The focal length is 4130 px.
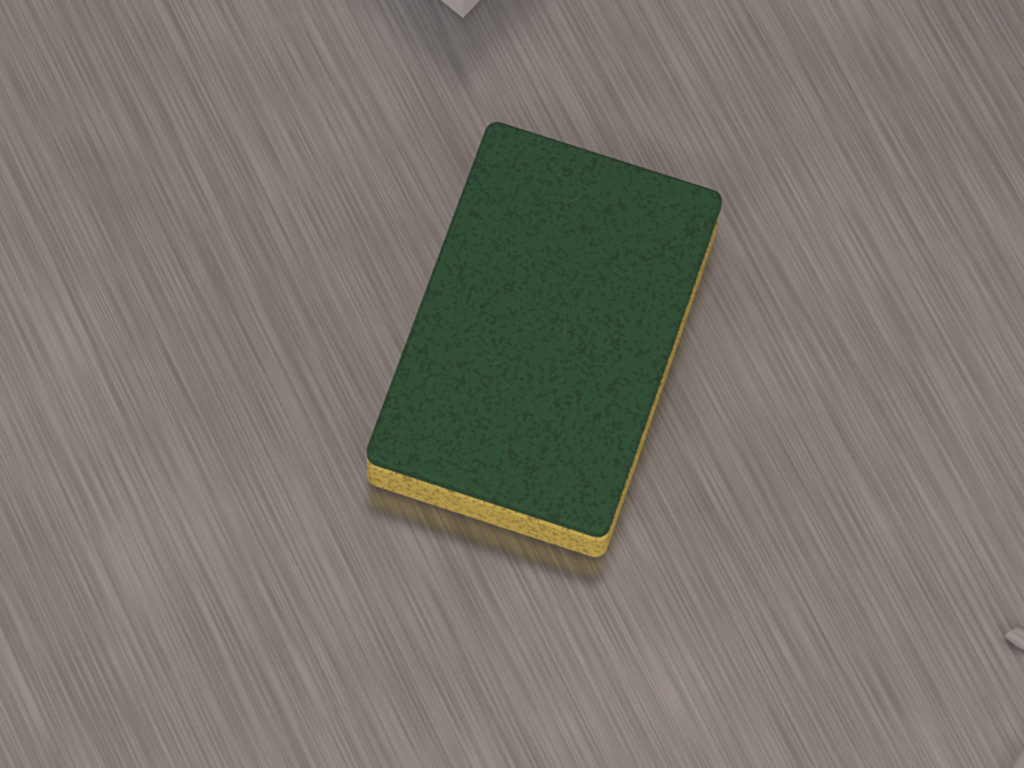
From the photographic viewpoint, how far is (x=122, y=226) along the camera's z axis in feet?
4.117

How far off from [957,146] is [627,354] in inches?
5.24

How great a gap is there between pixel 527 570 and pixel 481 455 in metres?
0.039

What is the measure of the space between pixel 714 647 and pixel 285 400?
148mm

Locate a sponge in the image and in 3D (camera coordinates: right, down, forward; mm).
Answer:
(544,339), at (10, -13, 1219)

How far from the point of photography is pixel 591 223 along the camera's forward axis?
123.3 cm

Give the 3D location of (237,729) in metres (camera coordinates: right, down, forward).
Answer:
(-0.080, 0.100, 1.199)

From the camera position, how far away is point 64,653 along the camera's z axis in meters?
1.206

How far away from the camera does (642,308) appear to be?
1.223 m

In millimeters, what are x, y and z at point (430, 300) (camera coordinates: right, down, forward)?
(-24, -25, 1222)

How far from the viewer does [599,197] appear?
123.6 cm

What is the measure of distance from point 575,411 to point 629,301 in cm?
3.9

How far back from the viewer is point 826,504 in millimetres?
1229

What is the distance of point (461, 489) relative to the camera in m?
1.202

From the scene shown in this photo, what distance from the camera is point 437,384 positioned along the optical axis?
1.213 metres
